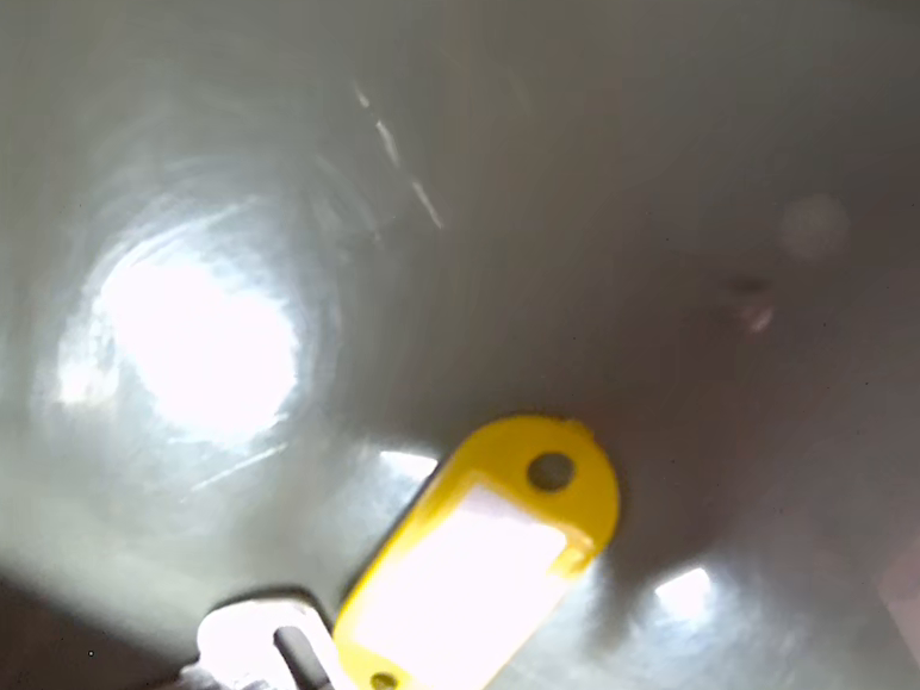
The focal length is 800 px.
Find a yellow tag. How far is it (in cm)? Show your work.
Pixel: (508, 524)
Opposite edges: (411, 508), (541, 620)
Size in pixels = √((541 − 411)² + (620 − 508)²) = 172 px
Actual size ≈ 2.2 cm
Depth = focal length × actual size / size in pixels = 800 × 2.2 / 172 = 10.2 cm
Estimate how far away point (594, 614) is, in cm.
10.9
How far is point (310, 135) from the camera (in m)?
0.09
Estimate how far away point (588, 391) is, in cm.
9.8
